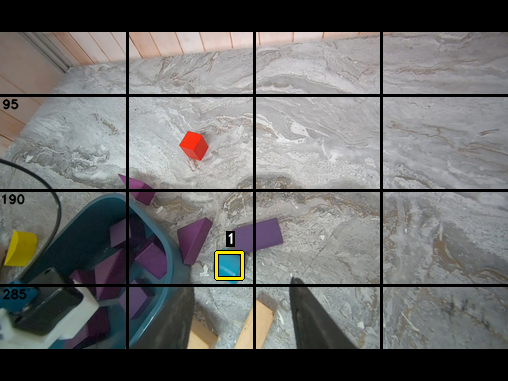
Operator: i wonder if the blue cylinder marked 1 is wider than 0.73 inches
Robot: yep
